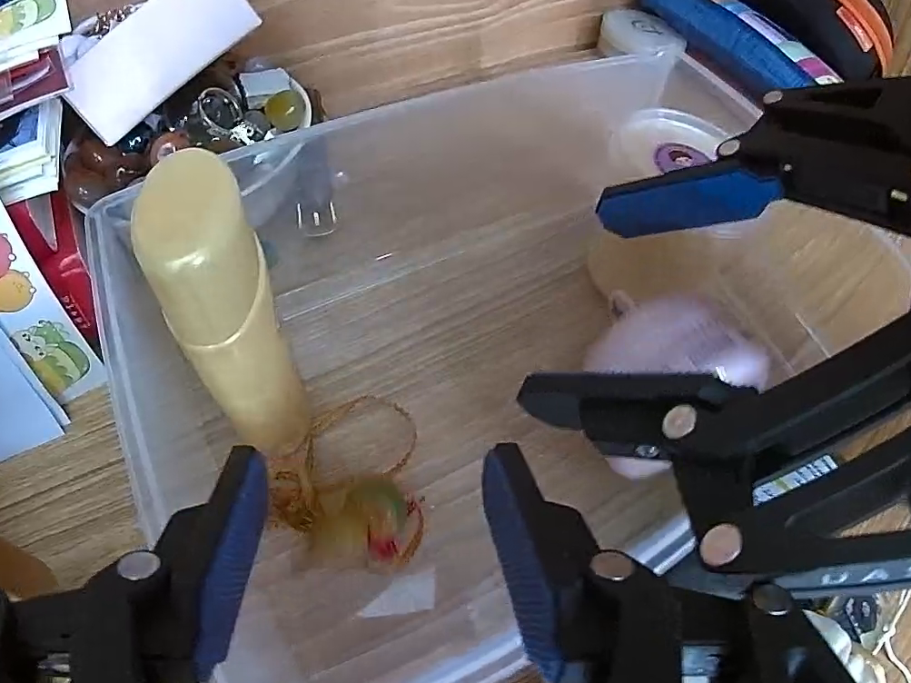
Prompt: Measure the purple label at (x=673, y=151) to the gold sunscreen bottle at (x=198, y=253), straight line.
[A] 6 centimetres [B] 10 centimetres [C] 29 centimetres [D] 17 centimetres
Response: D

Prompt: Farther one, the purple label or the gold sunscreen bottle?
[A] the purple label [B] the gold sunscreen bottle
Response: A

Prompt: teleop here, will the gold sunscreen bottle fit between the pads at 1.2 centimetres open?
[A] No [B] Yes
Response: A

